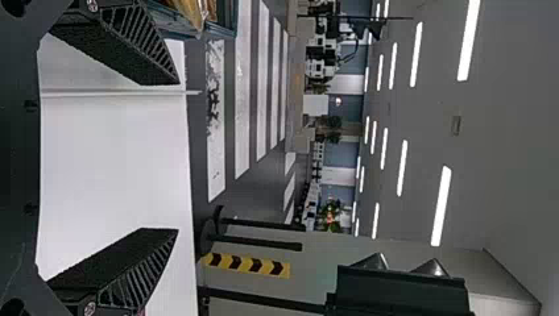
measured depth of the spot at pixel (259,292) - 255 centimeters
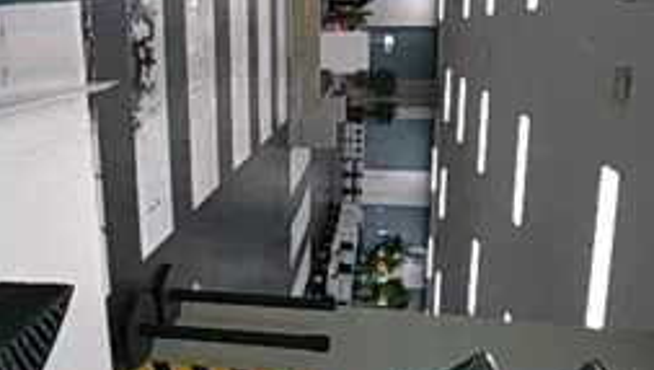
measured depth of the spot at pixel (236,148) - 421 centimeters
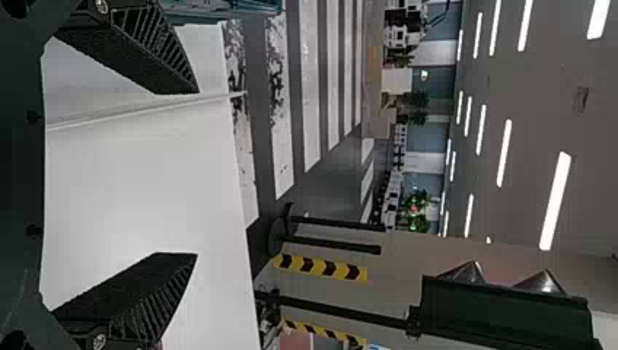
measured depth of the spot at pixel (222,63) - 55 centimeters
